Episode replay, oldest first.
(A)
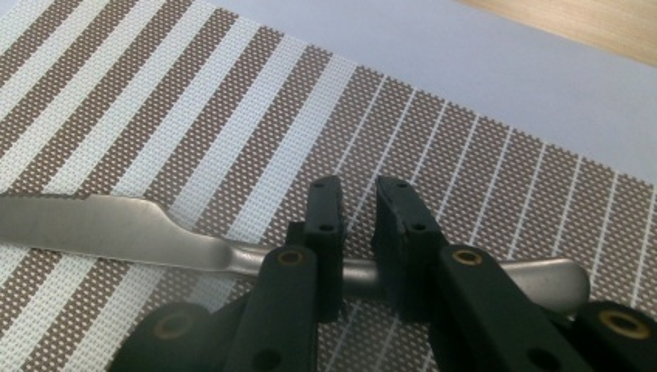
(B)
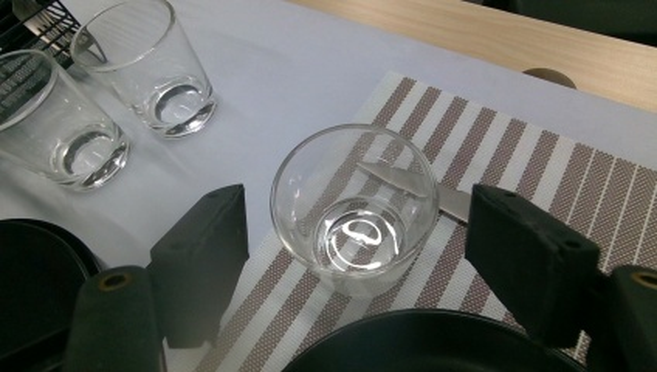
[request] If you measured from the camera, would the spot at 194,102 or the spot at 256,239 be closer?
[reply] spot at 256,239
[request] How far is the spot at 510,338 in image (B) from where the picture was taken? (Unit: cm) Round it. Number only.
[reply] 16
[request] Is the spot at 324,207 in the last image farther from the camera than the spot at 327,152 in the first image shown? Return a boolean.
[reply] true
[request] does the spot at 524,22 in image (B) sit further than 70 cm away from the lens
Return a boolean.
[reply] false
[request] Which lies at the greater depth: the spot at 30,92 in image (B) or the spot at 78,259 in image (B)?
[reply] spot at 30,92 in image (B)
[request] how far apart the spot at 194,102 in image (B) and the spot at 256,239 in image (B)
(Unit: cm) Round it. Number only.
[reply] 12
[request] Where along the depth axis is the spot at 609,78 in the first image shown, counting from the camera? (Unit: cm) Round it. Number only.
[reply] 13
